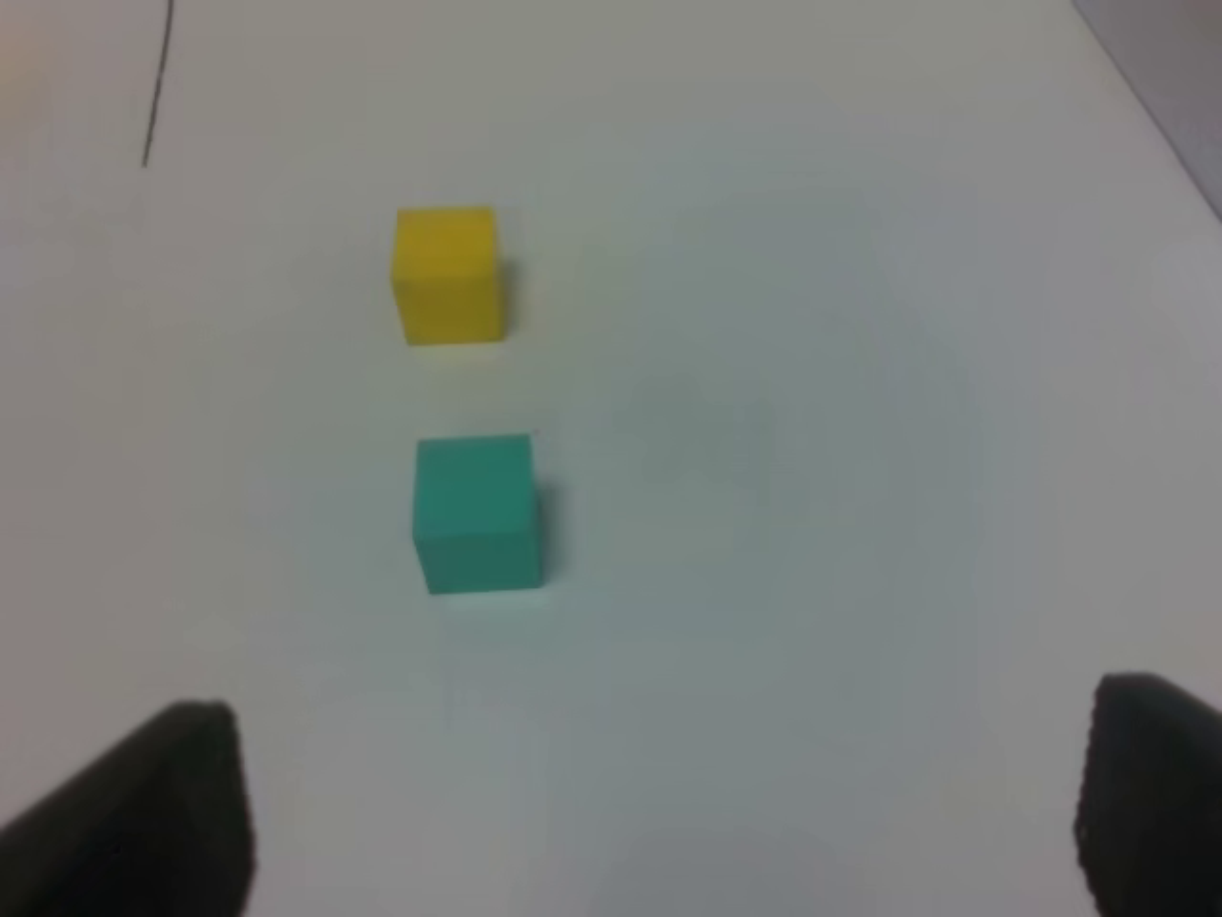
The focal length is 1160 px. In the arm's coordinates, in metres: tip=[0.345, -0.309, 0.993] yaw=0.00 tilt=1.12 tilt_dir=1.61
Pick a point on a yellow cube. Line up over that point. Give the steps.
Yellow cube: at (447, 258)
Going straight down, the gripper lands: below the image
Gap right in the image ≈ -0.069 m
Gap up in the image ≈ 0.301 m
Image right, in the arm's axes = (cos(yaw), sin(yaw)) = (cos(0.00), sin(0.00)) = (1.000, 0.000)
Image up, in the arm's axes = (-sin(yaw), cos(yaw)) = (0.000, 1.000)
Move = gap right × image right + gap up × image up = -0.069 × (1.000, 0.000) + 0.301 × (0.000, 1.000) = (-0.069, 0.301) m
Goal = tip + move = (0.345, -0.309) + (-0.069, 0.301) = (0.276, -0.008) m
Length of the move = √((-0.069)² + 0.301²) = 0.309 m
Already lined up (within 0.02 m)? 0.309 ≥ 0.02, so no
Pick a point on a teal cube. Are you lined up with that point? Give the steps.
Teal cube: at (478, 539)
Going straight down, the gripper lands: below the image
Gap right in the image ≈ -0.052 m
Gap up in the image ≈ 0.172 m
Image right, in the arm's axes = (cos(yaw), sin(yaw)) = (cos(0.00), sin(0.00)) = (1.000, 0.000)
Image up, in the arm's axes = (-sin(yaw), cos(yaw)) = (0.000, 1.000)
Move = gap right × image right + gap up × image up = -0.052 × (1.000, 0.000) + 0.172 × (0.000, 1.000) = (-0.052, 0.172) m
Goal = tip + move = (0.345, -0.309) + (-0.052, 0.172) = (0.293, -0.137) m
Length of the move = √((-0.052)² + 0.172²) = 0.180 m
Lined up (within 0.02 m)? 0.180 ≥ 0.02, so no
